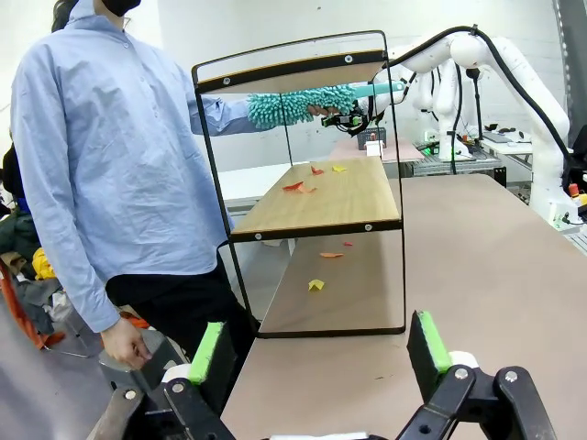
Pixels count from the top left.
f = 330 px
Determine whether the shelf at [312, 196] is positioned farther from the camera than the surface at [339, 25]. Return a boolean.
False
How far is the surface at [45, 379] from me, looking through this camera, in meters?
Around 1.402 m.
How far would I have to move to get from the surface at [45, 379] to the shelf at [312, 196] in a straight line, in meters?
Around 2.002 m.
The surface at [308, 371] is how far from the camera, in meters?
Around 0.373 m.
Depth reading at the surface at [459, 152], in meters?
Around 1.837 m.
